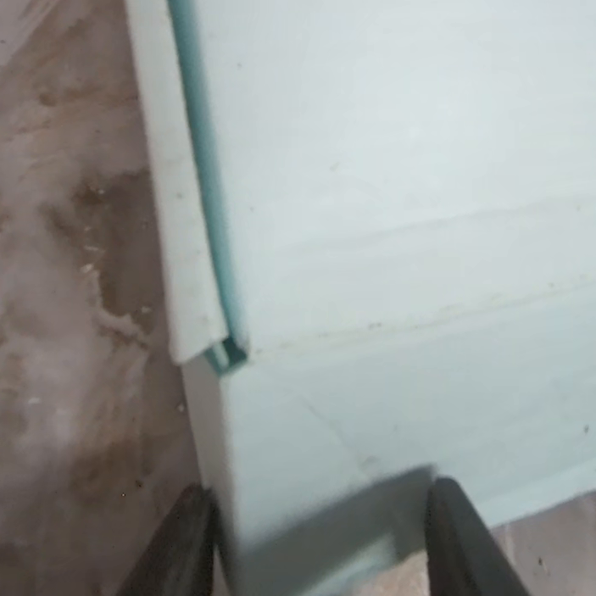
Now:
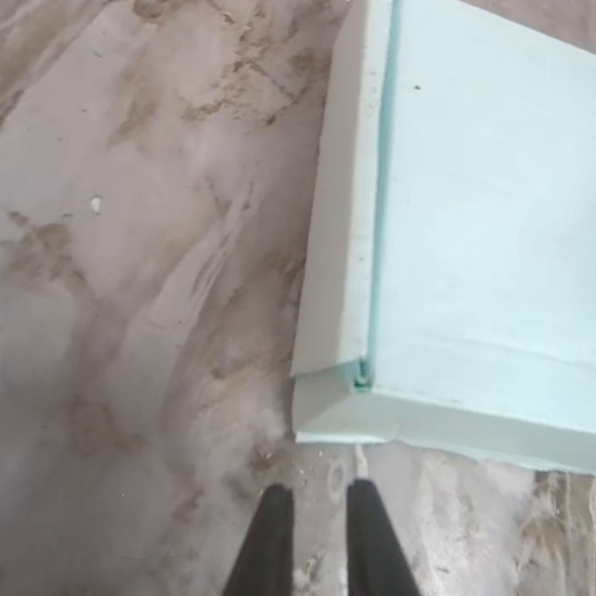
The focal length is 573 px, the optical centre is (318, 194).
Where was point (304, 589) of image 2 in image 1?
[132, 339]
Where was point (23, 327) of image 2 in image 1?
out of view
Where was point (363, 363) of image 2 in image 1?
moved
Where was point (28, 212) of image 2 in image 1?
out of view
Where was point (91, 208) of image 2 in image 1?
out of view
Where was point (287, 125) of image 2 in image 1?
out of view
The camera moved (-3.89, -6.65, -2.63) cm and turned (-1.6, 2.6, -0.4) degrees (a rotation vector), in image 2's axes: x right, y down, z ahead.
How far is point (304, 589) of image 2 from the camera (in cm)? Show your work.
Same point in image 1: (132, 339)
Lens distortion: small, but non-square pixels can throw off triangulation
Depth by eye ≈ 13.9 cm
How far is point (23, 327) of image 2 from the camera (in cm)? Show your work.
Same point in image 1: out of view, so can't triangulate
Depth by eye ≈ 13.6 cm
